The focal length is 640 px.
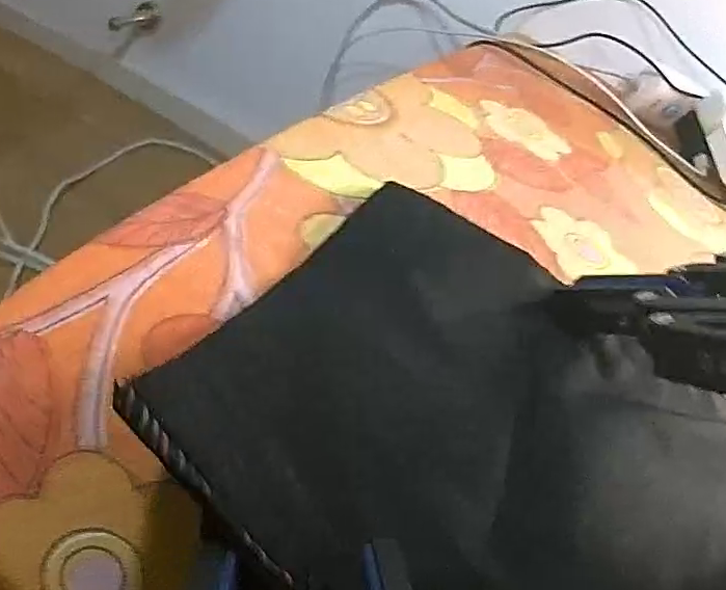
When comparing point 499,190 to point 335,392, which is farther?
point 499,190

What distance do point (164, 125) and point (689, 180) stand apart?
0.70m

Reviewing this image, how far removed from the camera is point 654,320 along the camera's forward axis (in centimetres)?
16.9

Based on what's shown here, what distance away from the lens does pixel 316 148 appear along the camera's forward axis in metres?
0.29

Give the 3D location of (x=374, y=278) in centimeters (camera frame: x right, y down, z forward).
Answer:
(0.4, -0.6, 22.5)

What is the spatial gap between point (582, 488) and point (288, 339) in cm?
10.2

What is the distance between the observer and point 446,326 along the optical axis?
0.22m

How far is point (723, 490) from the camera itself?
20.6 cm

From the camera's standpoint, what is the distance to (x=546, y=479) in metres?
0.18

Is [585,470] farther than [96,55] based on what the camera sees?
No

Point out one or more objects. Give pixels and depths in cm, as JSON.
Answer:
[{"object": "orange flowered cloth", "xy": [64, 367], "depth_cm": 16.6}]

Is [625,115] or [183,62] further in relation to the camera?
[183,62]

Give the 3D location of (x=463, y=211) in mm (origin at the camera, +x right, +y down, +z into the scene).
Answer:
(47, -40, 297)

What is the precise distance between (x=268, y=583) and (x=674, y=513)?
0.477 feet

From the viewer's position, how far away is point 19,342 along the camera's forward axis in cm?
16.6

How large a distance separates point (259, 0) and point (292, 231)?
24.59 inches

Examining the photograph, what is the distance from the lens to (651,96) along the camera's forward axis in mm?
514

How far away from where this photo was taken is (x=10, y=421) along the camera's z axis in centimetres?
14.8
